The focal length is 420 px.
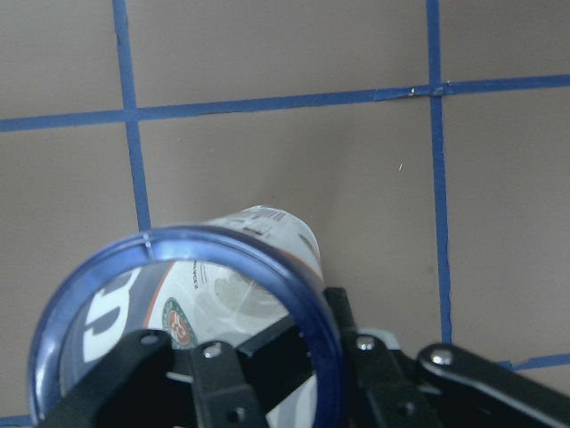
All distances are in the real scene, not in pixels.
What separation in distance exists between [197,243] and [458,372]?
81 mm

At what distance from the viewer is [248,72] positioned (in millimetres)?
327

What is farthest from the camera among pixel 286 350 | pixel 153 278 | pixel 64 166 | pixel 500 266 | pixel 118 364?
pixel 500 266

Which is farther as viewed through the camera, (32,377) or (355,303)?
(355,303)

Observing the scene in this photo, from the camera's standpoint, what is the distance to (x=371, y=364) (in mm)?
109

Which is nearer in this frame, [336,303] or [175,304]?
[336,303]

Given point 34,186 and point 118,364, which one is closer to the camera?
point 118,364

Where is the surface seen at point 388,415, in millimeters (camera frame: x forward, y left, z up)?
(83, -19, -40)

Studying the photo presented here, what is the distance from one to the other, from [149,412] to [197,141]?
26.1 centimetres

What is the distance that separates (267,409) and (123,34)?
1.055ft

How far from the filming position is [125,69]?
12.67 inches

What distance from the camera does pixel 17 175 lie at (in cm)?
32.4

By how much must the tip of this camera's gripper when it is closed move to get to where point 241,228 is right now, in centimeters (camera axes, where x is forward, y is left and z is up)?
(0.5, 3.1, 3.2)

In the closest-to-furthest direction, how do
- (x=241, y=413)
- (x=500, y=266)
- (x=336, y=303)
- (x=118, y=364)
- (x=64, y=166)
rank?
(x=241, y=413), (x=118, y=364), (x=336, y=303), (x=64, y=166), (x=500, y=266)

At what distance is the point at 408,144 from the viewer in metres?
0.337

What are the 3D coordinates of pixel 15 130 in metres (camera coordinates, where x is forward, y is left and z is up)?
(0.321, 0.214, 0.063)

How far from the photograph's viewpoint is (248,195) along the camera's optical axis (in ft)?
1.095

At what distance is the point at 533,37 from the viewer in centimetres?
33.6

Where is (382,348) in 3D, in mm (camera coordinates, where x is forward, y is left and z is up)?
(116, -25, -38)

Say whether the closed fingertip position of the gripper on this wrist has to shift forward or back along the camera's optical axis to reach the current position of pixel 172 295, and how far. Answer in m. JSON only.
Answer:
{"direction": "forward", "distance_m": 0.040}

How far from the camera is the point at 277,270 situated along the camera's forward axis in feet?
0.417

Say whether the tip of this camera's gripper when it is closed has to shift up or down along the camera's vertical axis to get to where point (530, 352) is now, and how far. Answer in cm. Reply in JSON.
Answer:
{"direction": "down", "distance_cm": 8.2}

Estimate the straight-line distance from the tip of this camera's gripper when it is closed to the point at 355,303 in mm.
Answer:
194

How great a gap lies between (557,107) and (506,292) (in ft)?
0.519

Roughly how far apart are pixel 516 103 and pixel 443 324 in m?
0.191

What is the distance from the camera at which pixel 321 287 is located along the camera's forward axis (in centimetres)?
16.0

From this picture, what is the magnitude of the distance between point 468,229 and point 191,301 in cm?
24.2
